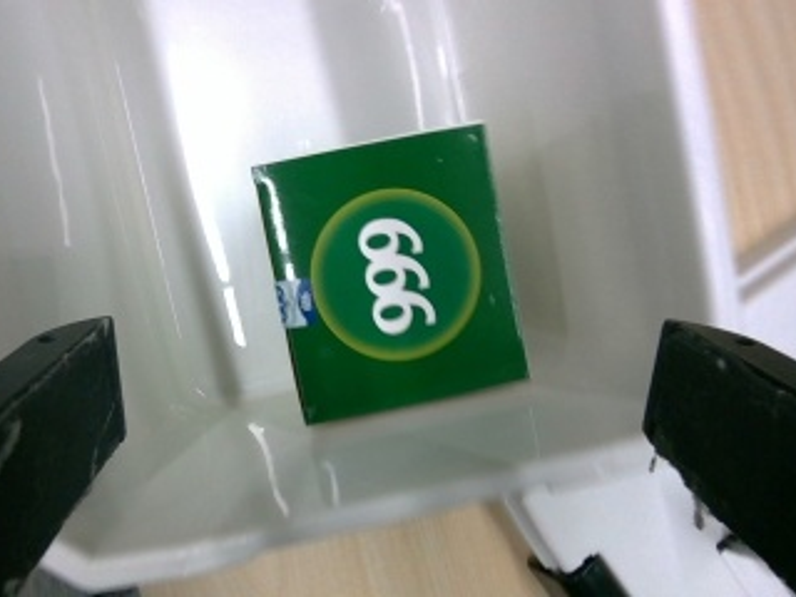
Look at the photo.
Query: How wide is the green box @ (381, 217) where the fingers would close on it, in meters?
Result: Best guess: 0.069 meters.
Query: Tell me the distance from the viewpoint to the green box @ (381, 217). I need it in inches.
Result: Maybe 6.3 inches.
